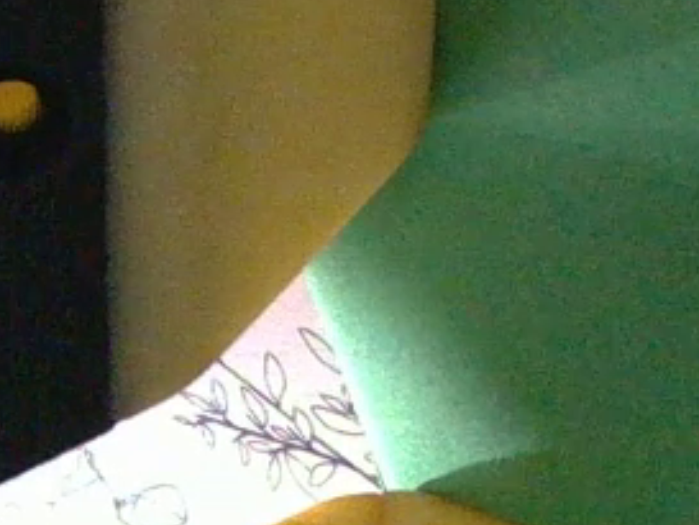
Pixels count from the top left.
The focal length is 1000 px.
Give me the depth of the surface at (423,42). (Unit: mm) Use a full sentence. Seen from the camera, the surface at (423,42) lies at a depth of 80mm.
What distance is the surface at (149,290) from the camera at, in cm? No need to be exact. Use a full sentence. In this image, the depth of the surface at (149,290) is roughly 6cm.
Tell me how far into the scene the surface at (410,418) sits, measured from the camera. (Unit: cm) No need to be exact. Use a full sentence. The depth of the surface at (410,418) is 10cm.
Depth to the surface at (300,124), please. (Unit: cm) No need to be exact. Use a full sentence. Measured from the camera, the surface at (300,124) is 6cm away.
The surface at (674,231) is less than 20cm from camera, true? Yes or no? yes
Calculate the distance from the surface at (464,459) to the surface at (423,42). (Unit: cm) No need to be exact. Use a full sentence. The vector from the surface at (464,459) to the surface at (423,42) has a length of 4cm.
